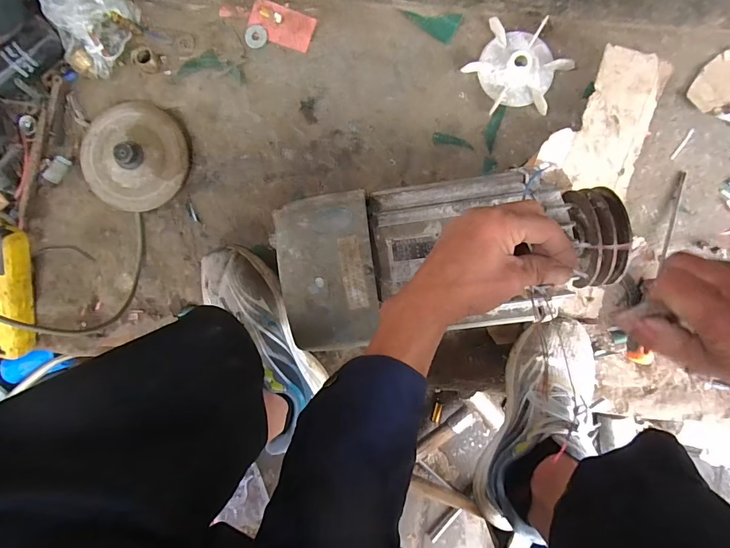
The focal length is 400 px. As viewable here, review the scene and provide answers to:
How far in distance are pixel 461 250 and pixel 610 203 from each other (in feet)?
0.686

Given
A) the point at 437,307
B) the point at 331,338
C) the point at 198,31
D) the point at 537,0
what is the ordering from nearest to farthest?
the point at 437,307 → the point at 331,338 → the point at 537,0 → the point at 198,31

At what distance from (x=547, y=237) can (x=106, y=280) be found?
22.80 inches

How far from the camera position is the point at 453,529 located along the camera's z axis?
72.7 cm

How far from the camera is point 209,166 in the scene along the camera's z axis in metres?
0.559

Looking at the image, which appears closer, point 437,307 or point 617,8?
point 437,307

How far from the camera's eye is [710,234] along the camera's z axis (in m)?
0.527

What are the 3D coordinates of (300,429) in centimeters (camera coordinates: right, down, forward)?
(-4.9, 11.7, 29.8)

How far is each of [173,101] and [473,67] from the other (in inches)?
16.50

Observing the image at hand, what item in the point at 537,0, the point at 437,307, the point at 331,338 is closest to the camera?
the point at 437,307

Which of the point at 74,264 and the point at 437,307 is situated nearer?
the point at 437,307

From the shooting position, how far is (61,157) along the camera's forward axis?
559mm

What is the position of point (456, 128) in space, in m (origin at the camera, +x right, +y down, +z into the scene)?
(0.126, -0.200, 0.545)

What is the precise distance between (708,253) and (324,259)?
1.699 feet

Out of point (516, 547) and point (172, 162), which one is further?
point (172, 162)

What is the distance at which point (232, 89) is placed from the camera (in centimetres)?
55.6

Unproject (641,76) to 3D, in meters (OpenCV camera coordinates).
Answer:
(0.345, -0.247, 0.495)

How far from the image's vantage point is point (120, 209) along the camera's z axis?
561 mm

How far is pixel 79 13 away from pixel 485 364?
0.704 metres

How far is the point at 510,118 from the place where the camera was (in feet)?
1.770

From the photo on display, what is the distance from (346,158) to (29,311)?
0.498 metres

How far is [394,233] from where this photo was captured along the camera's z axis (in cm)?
38.1

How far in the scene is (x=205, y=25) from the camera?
0.555 meters
